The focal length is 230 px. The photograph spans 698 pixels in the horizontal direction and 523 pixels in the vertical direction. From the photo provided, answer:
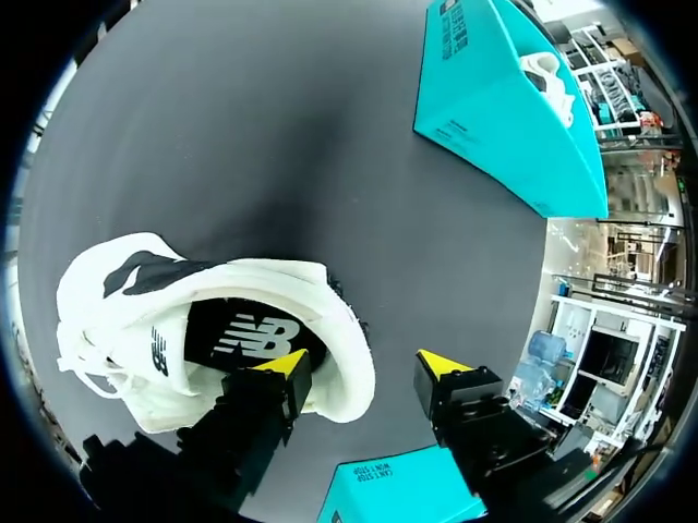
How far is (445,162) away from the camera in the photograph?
0.225 metres

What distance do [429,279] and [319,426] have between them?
0.657 feet

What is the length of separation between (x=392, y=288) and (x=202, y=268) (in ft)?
0.531

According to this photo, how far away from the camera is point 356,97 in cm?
18.2

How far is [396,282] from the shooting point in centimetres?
21.6

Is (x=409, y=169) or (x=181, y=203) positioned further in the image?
(x=409, y=169)

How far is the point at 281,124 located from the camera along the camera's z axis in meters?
0.162

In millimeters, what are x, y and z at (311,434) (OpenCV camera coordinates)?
(-58, 184, 201)

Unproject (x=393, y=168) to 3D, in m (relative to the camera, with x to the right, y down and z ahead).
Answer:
(0.028, -0.096, 0.204)

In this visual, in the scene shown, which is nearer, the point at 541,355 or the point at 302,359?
the point at 302,359

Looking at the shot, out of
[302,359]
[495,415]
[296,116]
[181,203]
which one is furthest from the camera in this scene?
[296,116]

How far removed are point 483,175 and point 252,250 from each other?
277 millimetres

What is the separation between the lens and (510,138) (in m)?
0.159

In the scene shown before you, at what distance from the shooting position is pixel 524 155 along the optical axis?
17.4 cm

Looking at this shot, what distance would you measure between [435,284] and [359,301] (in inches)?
3.38

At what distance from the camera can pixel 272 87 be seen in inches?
5.98

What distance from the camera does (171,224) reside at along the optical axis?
0.138m

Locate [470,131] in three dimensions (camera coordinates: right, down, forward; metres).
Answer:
(0.102, -0.132, 0.175)

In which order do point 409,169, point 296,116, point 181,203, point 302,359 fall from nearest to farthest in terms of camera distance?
1. point 302,359
2. point 181,203
3. point 296,116
4. point 409,169

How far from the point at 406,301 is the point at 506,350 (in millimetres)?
237

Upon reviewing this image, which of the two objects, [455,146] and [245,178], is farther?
[455,146]

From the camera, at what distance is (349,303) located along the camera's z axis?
0.662 feet

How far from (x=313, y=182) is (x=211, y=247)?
0.330 ft
